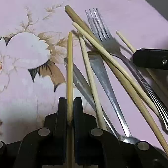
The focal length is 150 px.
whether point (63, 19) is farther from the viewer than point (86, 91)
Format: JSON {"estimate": true}
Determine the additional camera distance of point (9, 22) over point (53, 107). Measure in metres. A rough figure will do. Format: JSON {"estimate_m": 0.03}
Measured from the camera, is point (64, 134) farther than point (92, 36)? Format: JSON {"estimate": false}
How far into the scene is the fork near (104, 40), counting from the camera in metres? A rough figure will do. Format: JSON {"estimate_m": 0.18}
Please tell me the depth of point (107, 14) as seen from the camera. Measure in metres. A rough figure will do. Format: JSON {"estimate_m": 0.20}
